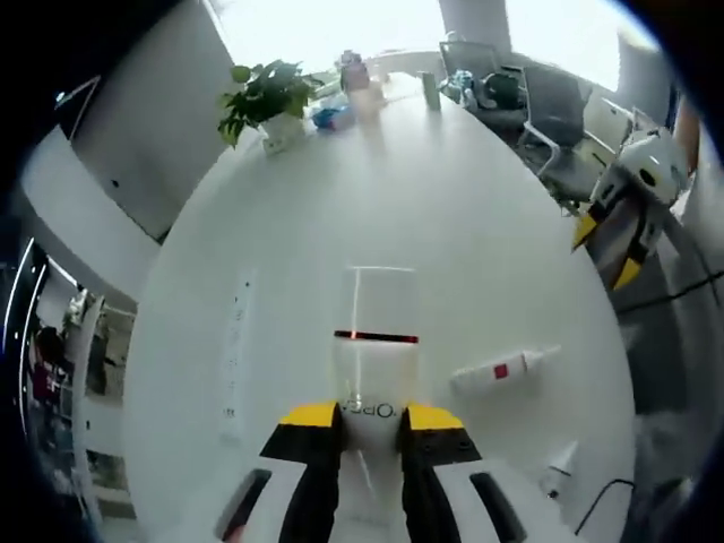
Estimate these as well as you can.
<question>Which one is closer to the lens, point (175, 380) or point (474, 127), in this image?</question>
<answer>point (175, 380)</answer>
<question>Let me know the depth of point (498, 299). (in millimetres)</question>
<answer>278</answer>
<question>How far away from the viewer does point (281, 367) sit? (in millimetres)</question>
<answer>307</answer>
